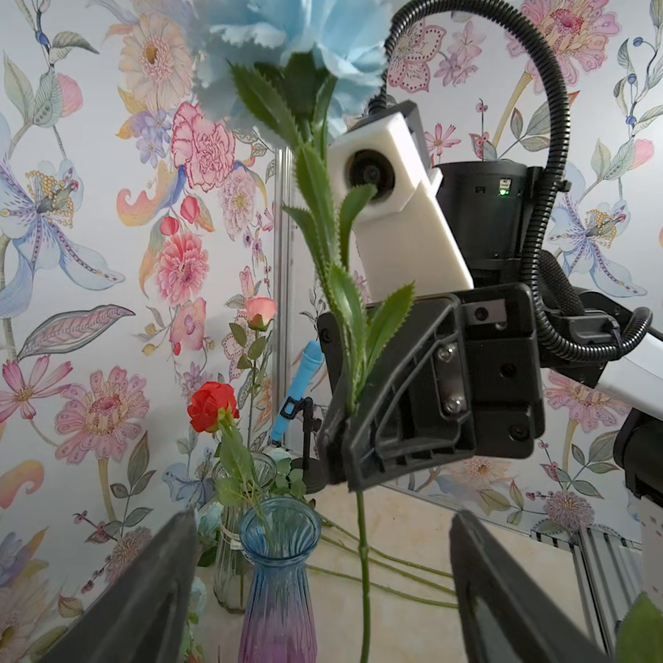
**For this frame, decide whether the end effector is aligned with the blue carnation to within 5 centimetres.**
No

